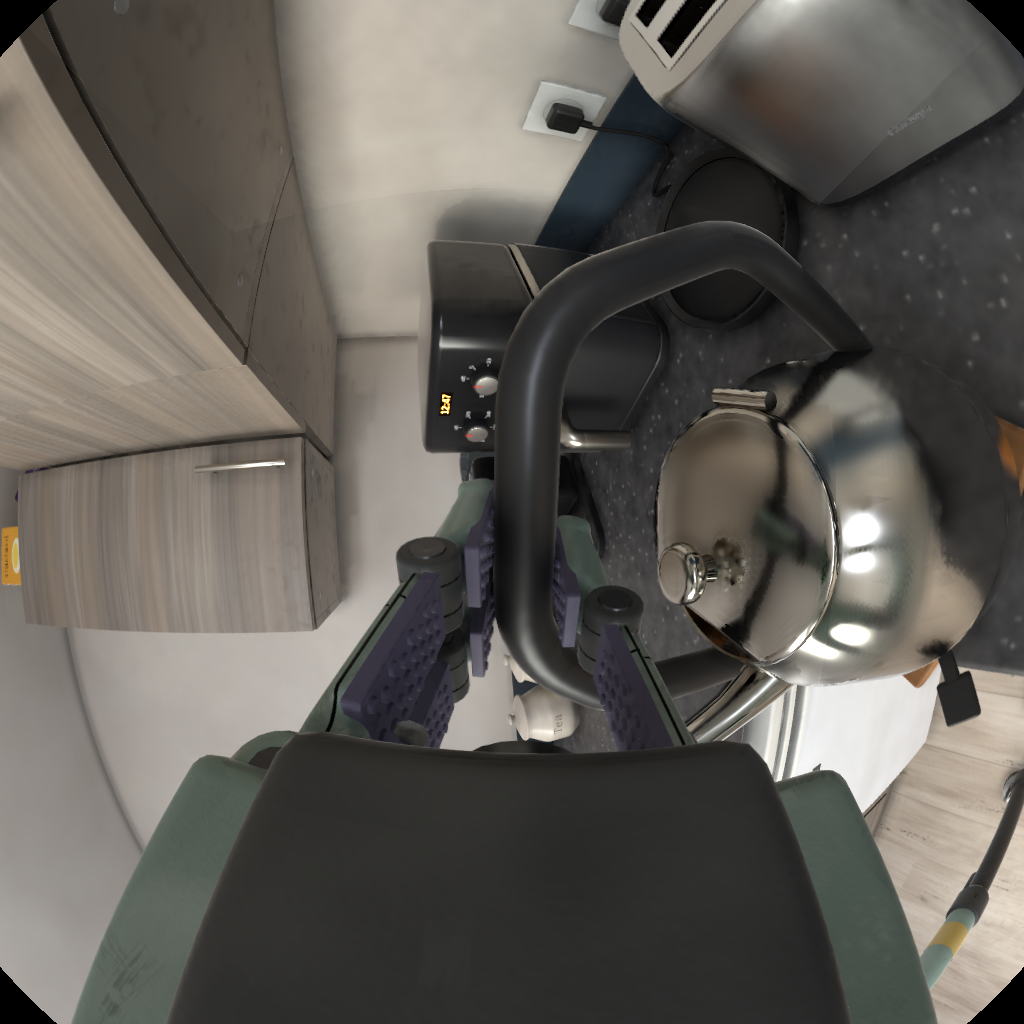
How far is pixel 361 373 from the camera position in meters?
0.926

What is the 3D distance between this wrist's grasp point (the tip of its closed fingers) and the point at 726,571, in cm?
7.7

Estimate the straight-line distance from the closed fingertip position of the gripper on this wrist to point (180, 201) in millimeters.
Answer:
313

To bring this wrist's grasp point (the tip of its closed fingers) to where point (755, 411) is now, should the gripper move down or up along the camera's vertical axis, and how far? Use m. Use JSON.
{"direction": "up", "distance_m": 0.052}

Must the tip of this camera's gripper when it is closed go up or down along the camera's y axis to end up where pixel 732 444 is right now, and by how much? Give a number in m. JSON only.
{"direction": "up", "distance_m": 0.041}

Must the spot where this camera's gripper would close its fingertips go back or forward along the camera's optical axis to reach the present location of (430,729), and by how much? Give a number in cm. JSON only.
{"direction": "back", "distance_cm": 5.1}

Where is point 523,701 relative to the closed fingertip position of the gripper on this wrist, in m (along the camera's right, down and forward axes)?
(0.021, 0.390, 0.692)

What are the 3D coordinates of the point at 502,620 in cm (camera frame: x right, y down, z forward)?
(-0.3, 3.4, 12.5)

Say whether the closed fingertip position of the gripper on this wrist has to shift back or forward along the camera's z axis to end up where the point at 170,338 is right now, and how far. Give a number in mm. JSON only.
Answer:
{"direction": "forward", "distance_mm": 109}

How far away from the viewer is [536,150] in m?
0.407

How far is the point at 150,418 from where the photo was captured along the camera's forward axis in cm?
39.8

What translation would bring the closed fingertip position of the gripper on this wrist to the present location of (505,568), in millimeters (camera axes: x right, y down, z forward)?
(-6, 0, -13)

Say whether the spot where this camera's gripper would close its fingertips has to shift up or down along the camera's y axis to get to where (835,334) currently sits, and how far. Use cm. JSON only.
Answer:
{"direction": "up", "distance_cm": 9.6}

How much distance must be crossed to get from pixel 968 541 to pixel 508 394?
6.99 inches

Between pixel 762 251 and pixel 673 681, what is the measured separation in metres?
0.172

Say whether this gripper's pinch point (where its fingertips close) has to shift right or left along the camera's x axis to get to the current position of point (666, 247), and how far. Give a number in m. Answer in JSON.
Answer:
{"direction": "right", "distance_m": 0.043}

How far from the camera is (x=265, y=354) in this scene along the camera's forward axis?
1.275 feet

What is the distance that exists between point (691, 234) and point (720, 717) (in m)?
0.216

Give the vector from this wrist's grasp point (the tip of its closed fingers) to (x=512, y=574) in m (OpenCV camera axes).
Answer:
(-0.004, 0.002, -0.013)

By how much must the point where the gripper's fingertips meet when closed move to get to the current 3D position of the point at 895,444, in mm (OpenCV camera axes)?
(125, -39, -36)
